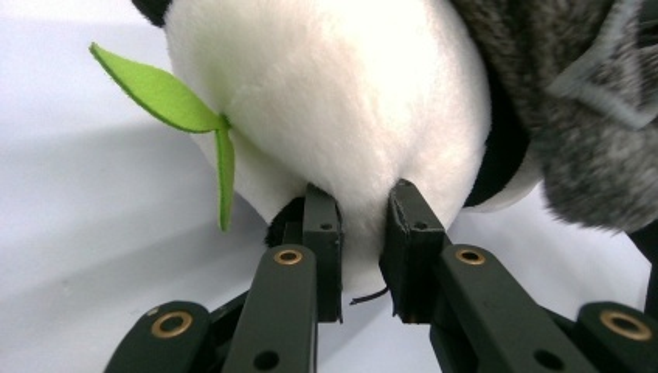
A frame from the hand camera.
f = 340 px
Q: Less than 3.8 centimetres from the camera: is that where the surface at x=208, y=111 is? Answer in JSON.
A: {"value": false}
Q: What is the depth value of the surface at x=441, y=182 (cm)? Answer in JSON.
A: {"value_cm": 12}
Q: Quick check: how far is the surface at x=441, y=182 from the surface at x=654, y=171 (cm)? Answer in JSON.
A: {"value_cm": 11}
Q: Please give distance of the surface at x=208, y=111 from the surface at x=149, y=176. Measure in cm. Answer in JSON.
A: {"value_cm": 8}
Q: Tell me the distance from the camera to the surface at x=654, y=171. Measure in cm. Answer in JSON.
A: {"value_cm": 15}
Q: Depth-wise, the surface at x=585, y=283 or the surface at x=149, y=176: which comes first? Answer in JSON.
A: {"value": "surface at x=149, y=176"}
Q: Straight-line distance, the surface at x=585, y=283 to the surface at x=132, y=247 (cm)? Answer in JSON.
A: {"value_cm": 37}
